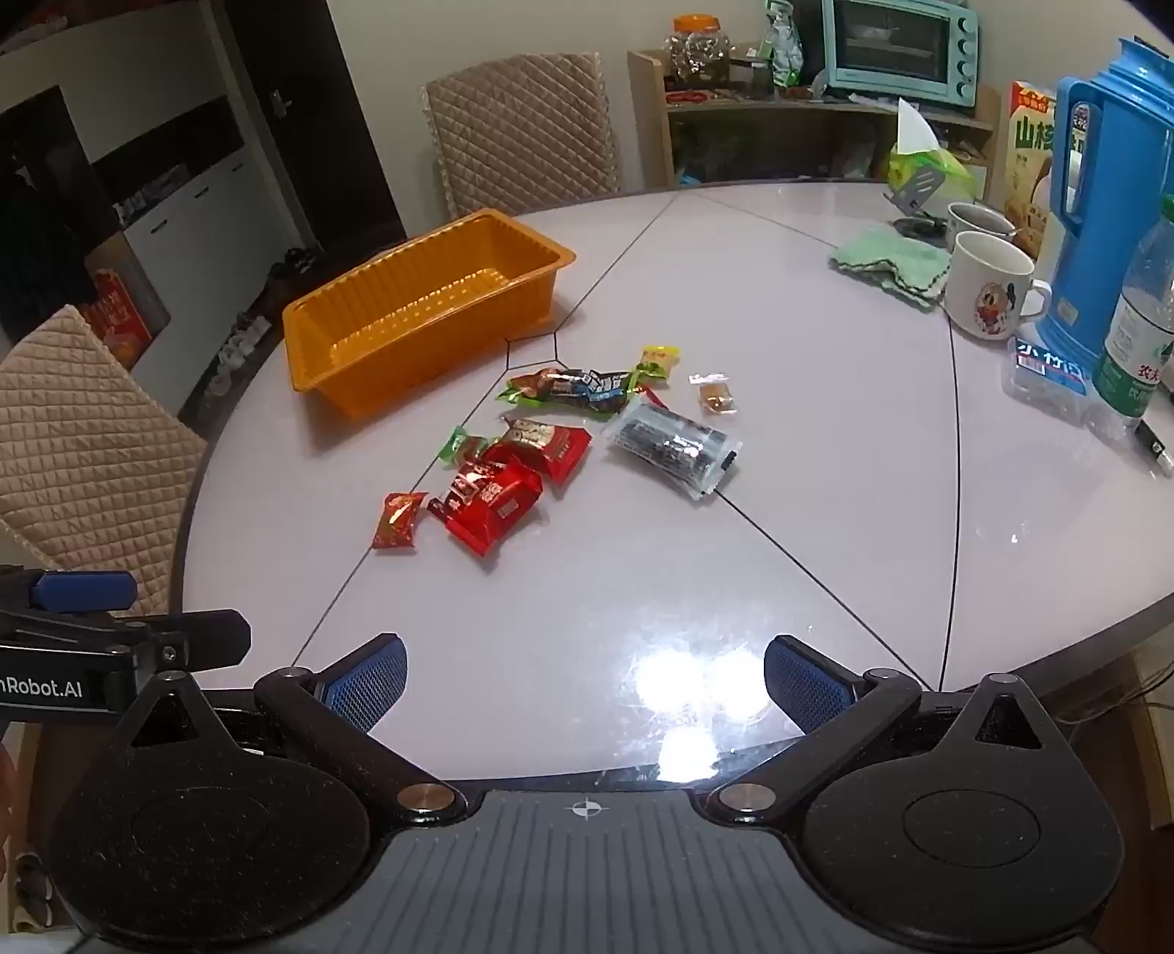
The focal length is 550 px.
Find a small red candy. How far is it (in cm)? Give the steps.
Position in the image: (398, 519)
Edge pixels: (391, 550), (406, 492)
Span in pixels = √((406 − 391)² + (550 − 492)²) = 60 px
True span ≈ 4.2 cm
Depth = focal length × true span / span in pixels = 550 × 4.2 / 60 = 38.5 cm
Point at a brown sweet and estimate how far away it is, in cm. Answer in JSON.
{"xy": [714, 395], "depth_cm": 39.4}
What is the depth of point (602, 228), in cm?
63.5
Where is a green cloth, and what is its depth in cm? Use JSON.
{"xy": [888, 265], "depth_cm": 45.2}
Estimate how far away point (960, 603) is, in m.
0.27
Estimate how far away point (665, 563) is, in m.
0.33
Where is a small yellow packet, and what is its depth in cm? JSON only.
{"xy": [659, 362], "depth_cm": 42.6}
